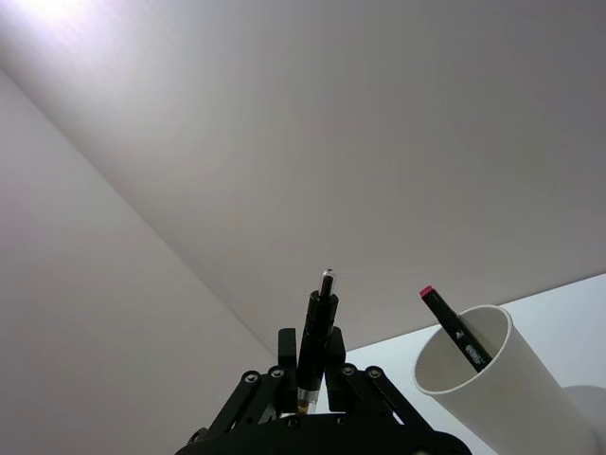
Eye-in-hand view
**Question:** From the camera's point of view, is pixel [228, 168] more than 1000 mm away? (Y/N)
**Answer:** N

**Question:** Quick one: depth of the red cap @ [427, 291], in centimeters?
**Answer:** 33.1 cm

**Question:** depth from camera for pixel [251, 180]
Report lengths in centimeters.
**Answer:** 62.4 cm

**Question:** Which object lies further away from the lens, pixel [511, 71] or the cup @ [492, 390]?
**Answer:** pixel [511, 71]

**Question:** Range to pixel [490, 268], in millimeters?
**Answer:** 471 mm

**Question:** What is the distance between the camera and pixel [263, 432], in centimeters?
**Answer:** 10.5 cm

